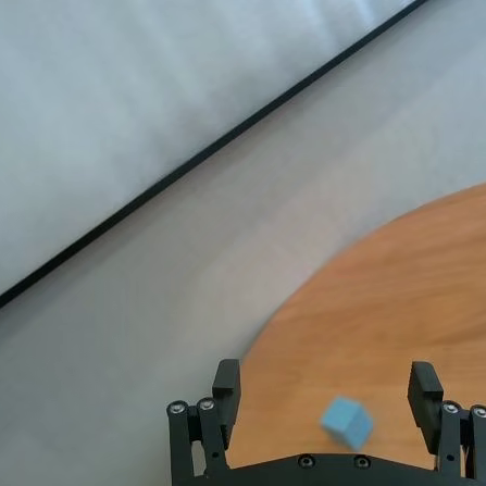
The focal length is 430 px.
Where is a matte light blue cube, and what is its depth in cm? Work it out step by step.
Pixel: (345, 419)
Opposite edges: (327, 409), (368, 434)
Size in the image = √((368 − 327)² + (434 − 409)²) = 48 px
True size ≈ 4.1 cm
Depth = focal length × true size / size in the image = 430 × 4.1 / 48 = 36.7 cm
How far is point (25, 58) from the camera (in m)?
0.411
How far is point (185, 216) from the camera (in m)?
0.552
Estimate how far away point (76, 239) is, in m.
0.454
